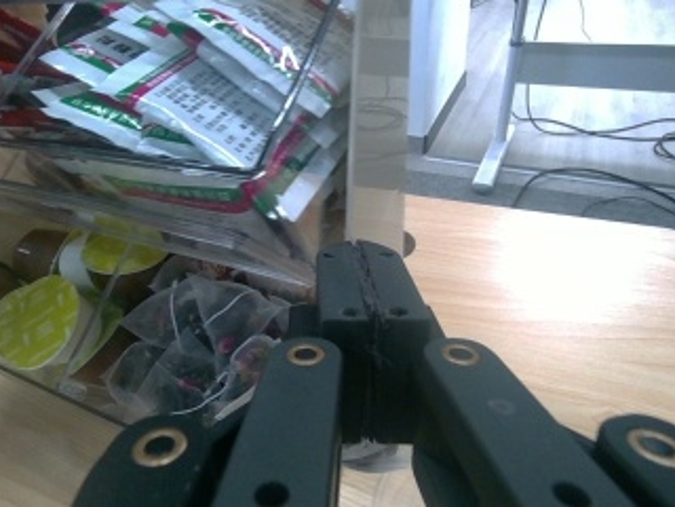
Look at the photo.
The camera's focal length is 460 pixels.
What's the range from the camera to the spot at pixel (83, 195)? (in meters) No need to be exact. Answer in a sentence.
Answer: In this image, the depth of the spot at pixel (83, 195) is roughly 0.2 meters.
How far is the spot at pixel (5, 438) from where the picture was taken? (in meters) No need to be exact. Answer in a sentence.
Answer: In this image, the depth of the spot at pixel (5, 438) is roughly 0.3 meters.
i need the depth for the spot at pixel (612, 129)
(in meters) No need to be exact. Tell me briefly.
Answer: The spot at pixel (612, 129) sits 1.9 meters from the camera.
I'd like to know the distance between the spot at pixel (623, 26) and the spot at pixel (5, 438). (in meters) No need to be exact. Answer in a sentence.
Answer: A straight line from the spot at pixel (623, 26) to the spot at pixel (5, 438) would be 2.8 meters long.
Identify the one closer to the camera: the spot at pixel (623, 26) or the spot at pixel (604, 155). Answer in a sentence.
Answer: Between the spot at pixel (623, 26) and the spot at pixel (604, 155), the one that comes first in depth is the spot at pixel (604, 155).
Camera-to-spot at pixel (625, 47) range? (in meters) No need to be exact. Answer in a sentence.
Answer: The spot at pixel (625, 47) appears at a camera distance of 1.5 meters.
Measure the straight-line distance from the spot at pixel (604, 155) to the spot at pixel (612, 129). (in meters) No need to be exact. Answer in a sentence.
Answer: Going straight from the spot at pixel (604, 155) to the spot at pixel (612, 129) covers 0.2 meters.
